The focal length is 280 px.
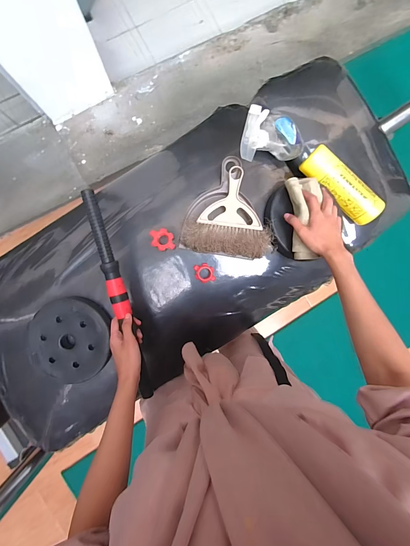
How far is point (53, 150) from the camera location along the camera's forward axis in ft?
3.859

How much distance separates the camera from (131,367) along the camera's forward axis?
0.463 meters

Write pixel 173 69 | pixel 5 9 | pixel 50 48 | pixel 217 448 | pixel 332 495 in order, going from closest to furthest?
pixel 332 495
pixel 217 448
pixel 5 9
pixel 50 48
pixel 173 69

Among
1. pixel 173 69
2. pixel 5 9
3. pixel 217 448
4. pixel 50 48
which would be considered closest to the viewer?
pixel 217 448

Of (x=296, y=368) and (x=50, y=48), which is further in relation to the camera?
(x=296, y=368)

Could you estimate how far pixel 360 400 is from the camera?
0.330 meters

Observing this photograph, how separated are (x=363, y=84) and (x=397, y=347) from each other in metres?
1.728

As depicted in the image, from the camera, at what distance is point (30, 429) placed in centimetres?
65.1

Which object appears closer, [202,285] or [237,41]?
[202,285]

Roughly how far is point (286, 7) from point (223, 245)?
136.2 cm

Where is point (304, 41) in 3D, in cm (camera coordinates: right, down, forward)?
(44.3, -104.0, 123.7)

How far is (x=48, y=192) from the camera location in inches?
47.87

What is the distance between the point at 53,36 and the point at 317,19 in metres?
1.138

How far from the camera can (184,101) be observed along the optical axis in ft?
3.798

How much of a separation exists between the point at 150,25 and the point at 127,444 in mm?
1869

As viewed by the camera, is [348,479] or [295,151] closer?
[348,479]

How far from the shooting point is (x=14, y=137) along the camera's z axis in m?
1.149

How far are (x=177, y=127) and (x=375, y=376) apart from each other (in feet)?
3.839

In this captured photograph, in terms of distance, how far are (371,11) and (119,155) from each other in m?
1.329

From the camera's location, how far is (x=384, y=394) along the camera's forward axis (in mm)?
312

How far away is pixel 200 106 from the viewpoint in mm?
1186

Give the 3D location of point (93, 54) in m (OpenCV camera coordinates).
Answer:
(-0.380, -0.742, 0.939)

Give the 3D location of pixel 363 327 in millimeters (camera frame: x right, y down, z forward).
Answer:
(233, 81, 408)
